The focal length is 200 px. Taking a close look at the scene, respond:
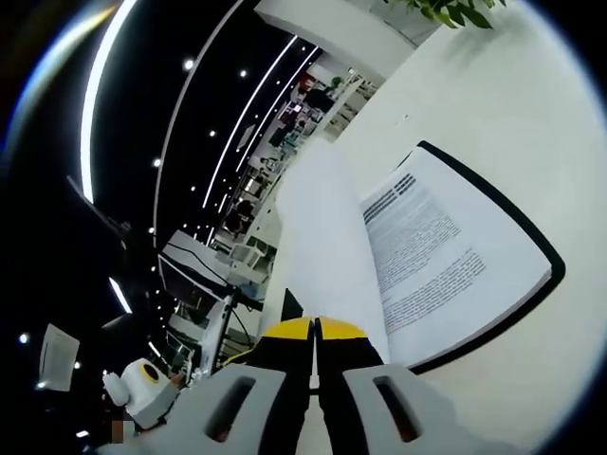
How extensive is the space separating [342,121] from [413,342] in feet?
15.542

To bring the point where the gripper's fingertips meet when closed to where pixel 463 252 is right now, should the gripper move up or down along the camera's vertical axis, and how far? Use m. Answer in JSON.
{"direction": "up", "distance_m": 0.043}

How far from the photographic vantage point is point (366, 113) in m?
0.738

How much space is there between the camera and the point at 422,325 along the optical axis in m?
0.149

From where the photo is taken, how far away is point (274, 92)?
518.3 centimetres

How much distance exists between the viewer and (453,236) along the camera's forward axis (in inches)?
6.44

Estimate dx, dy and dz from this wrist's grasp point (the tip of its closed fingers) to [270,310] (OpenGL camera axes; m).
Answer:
(-0.126, -0.173, -0.442)

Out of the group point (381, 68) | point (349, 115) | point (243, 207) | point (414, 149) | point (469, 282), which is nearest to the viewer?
point (469, 282)

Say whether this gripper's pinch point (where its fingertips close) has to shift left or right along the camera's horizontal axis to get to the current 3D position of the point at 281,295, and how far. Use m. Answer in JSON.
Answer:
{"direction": "left", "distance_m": 0.090}

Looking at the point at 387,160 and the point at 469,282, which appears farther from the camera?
the point at 387,160

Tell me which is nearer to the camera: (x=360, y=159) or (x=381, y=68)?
(x=360, y=159)

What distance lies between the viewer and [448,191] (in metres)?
0.196

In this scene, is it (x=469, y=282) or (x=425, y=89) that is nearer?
(x=469, y=282)

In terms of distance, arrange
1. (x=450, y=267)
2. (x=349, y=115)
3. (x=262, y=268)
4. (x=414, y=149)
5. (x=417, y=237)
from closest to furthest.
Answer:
(x=450, y=267) → (x=417, y=237) → (x=414, y=149) → (x=262, y=268) → (x=349, y=115)

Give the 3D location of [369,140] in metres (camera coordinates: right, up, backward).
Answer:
(0.175, 0.278, -0.542)

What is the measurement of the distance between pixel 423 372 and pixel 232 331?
1.995 m

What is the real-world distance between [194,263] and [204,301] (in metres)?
4.406

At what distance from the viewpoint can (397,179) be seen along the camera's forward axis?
306mm

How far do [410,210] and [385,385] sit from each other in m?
0.236

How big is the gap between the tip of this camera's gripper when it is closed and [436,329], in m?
0.107

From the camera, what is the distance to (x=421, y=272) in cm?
18.4

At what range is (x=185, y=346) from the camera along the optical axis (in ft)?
3.423

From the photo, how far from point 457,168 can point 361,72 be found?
2936 millimetres

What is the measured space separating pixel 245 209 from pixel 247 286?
1.953 m

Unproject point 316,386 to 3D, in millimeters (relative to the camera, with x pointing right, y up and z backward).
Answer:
(7, -222, -227)

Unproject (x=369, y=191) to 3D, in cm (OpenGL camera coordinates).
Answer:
(12.0, 8.4, -39.6)

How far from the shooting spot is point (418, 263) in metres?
0.192
